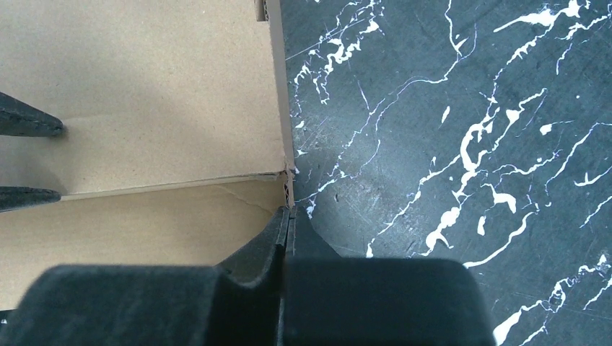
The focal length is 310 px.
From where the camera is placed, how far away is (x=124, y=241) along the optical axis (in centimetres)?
17.3

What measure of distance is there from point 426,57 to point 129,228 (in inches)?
7.72

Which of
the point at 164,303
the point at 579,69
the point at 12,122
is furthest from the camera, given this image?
the point at 579,69

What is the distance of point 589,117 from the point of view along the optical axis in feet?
0.60

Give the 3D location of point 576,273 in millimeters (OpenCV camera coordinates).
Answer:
(160, 58, 184)

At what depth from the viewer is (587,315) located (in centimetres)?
18.4

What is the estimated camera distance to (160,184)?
0.426ft

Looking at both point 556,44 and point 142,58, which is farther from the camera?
point 556,44

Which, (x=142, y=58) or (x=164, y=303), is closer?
(x=164, y=303)

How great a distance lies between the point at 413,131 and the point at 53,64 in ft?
0.58

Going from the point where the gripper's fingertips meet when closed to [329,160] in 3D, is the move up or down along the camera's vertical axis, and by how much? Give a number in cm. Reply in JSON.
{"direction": "up", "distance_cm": 2.7}

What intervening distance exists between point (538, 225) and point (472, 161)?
5.5 centimetres

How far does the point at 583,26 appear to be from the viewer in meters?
0.18

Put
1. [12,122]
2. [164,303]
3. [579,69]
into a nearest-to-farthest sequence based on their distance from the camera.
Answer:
[164,303], [12,122], [579,69]

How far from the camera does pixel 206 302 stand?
1.24 inches

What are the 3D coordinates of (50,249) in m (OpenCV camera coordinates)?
(-0.143, 0.041, 0.173)

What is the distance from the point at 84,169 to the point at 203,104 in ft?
0.19

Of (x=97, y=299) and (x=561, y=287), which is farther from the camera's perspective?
(x=561, y=287)

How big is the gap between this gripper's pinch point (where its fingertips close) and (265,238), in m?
0.05

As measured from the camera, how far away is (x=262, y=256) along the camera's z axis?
0.08m

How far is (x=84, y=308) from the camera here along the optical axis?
0.03 metres

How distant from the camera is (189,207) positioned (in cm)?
17.3

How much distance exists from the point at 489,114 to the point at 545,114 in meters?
0.03

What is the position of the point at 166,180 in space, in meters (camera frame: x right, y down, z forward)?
(-0.058, 0.002, 0.129)

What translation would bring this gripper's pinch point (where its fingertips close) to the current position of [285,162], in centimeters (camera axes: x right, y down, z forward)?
(-0.1, -2.3, -2.0)

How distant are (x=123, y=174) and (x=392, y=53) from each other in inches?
6.13

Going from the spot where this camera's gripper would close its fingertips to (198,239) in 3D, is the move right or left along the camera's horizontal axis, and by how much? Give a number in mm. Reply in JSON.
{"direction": "left", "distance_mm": 52}
